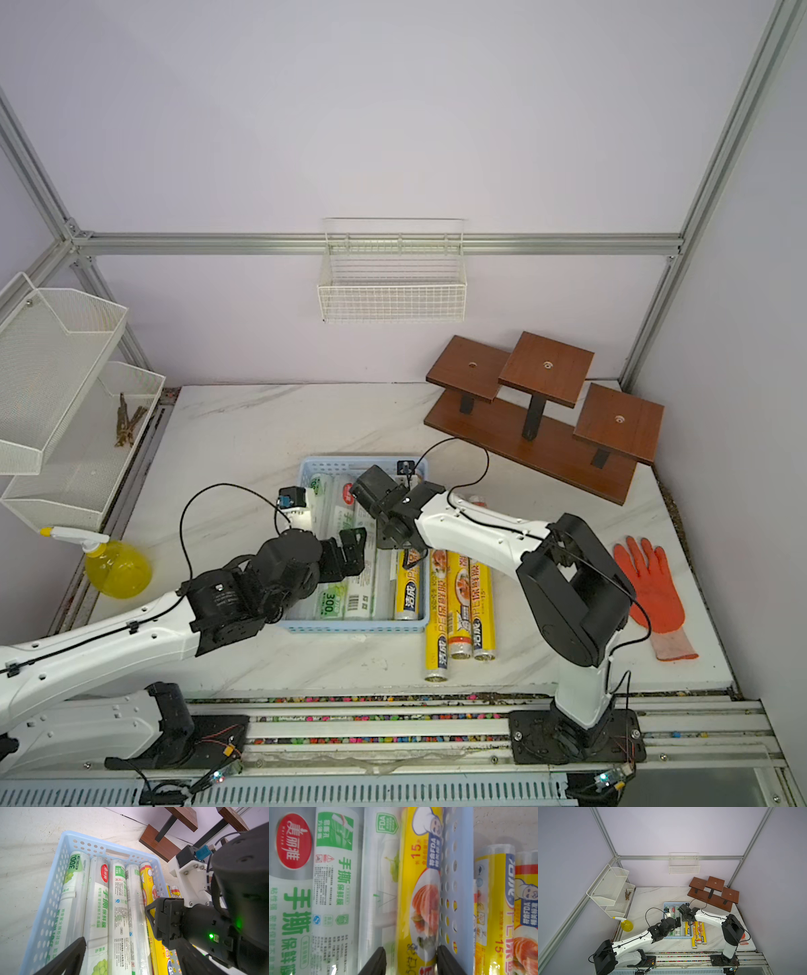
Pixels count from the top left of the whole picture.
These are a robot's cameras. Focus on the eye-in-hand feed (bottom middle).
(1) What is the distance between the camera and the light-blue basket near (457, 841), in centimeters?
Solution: About 7.6 cm.
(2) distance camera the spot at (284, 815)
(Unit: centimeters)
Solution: That's 12.3 cm.
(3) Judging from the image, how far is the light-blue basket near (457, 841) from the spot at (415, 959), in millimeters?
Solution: That's roughly 82 mm.
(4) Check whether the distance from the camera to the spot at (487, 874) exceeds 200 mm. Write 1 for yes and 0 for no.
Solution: 0
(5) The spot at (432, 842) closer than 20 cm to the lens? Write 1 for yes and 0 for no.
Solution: 1
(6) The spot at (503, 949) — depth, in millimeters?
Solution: About 112 mm from the camera.
